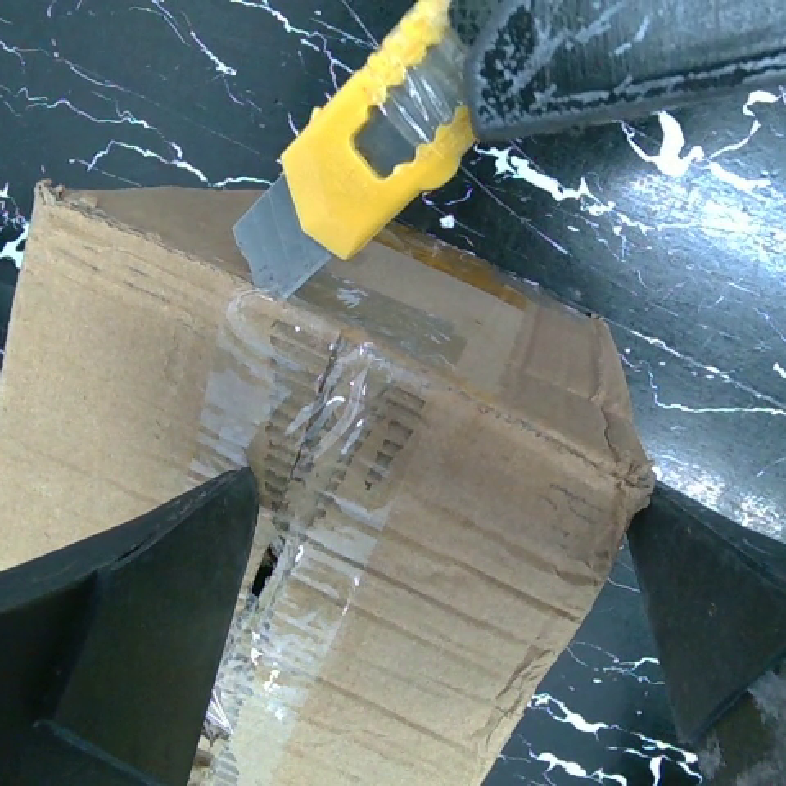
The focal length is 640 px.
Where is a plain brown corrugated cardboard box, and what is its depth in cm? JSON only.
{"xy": [429, 418], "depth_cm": 13.2}
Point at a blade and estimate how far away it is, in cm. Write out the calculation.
Pixel: (284, 257)
Edge pixels: (254, 205), (301, 283)
Size in the image = √((301 − 254)² + (283 − 205)²) = 91 px
Actual size ≈ 1.9 cm
Depth = focal length × actual size ÷ size in the image = 640 × 1.9 ÷ 91 = 13.4 cm
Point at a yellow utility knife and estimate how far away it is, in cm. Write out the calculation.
Pixel: (392, 135)
Edge pixels: (318, 110), (413, 199)
Size in the image = √((413 − 318)² + (199 − 110)²) = 130 px
Actual size ≈ 2.3 cm
Depth = focal length × actual size ÷ size in the image = 640 × 2.3 ÷ 130 = 11.3 cm
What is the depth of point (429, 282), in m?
0.203
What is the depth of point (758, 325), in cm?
28.5
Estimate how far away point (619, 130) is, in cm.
27.2
